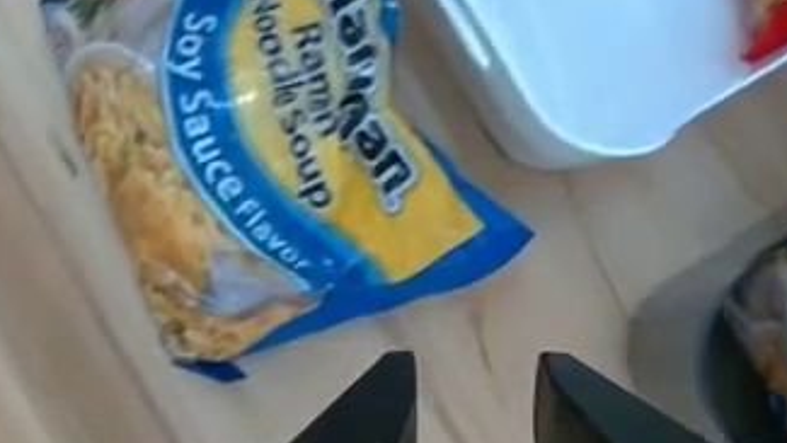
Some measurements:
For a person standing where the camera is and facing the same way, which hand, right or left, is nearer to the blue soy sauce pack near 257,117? left
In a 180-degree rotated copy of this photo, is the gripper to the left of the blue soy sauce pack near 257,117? yes
